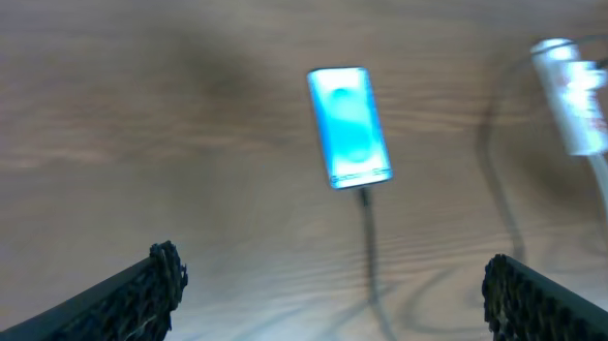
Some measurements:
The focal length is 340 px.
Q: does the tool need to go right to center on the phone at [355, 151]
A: yes
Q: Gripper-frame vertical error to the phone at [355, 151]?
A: down: 4.2 inches
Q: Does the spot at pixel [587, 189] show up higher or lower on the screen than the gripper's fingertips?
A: higher
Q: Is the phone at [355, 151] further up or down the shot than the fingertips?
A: up
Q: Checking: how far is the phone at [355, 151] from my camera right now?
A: about 16.4 inches
